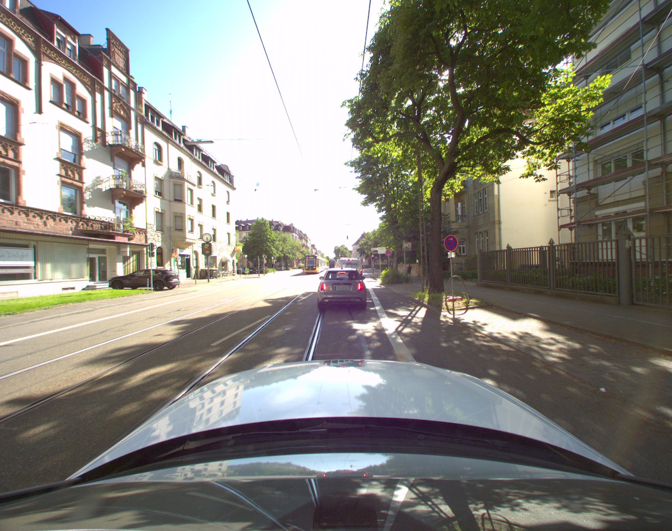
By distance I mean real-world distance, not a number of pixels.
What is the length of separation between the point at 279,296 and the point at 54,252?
50.1 feet

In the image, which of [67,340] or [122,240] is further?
[122,240]

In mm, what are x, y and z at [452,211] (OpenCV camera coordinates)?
(12017, -5551, 27003)

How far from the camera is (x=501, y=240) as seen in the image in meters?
22.4

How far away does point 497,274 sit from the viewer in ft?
44.9

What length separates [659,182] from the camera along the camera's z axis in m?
11.1

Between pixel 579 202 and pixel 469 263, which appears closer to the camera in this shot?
pixel 579 202

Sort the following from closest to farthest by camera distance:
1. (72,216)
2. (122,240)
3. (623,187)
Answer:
(623,187), (72,216), (122,240)

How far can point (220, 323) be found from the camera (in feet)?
22.5

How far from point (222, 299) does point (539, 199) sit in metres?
26.7

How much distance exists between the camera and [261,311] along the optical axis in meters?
8.62

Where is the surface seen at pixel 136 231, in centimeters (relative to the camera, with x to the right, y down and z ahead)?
(-1806, -282, 2228)

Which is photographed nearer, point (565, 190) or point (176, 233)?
point (565, 190)

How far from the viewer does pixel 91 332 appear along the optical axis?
6436 millimetres

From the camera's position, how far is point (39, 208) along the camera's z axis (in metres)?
15.0

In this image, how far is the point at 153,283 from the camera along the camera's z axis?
1783 centimetres

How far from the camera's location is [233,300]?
11877 mm

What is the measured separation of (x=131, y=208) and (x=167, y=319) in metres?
20.3

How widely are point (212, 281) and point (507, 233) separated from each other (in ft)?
99.2

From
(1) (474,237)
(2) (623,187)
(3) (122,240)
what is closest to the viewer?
(2) (623,187)

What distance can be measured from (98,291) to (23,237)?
464 cm

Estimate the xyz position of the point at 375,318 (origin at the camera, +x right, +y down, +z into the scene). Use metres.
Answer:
(0.96, 1.52, 7.09)

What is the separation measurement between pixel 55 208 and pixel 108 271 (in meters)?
5.90
